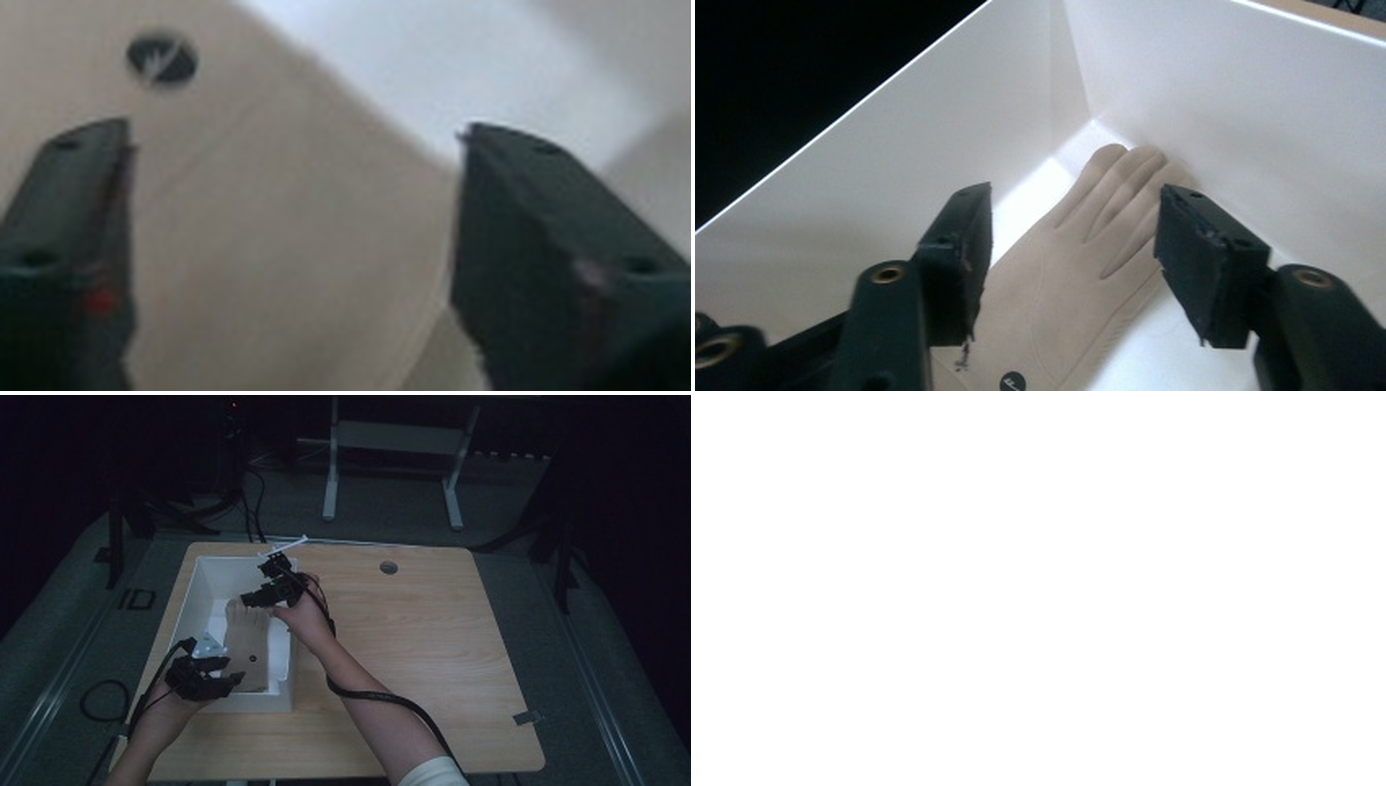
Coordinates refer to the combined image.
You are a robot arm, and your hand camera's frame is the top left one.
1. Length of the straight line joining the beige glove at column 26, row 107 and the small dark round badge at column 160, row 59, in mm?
30 mm
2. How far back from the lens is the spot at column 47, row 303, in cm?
7.2 cm
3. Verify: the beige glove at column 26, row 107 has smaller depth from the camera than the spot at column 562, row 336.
No
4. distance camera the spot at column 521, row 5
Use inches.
8.6 in
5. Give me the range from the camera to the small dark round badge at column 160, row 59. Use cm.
18.3 cm
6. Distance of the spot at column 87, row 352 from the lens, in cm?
7.5 cm
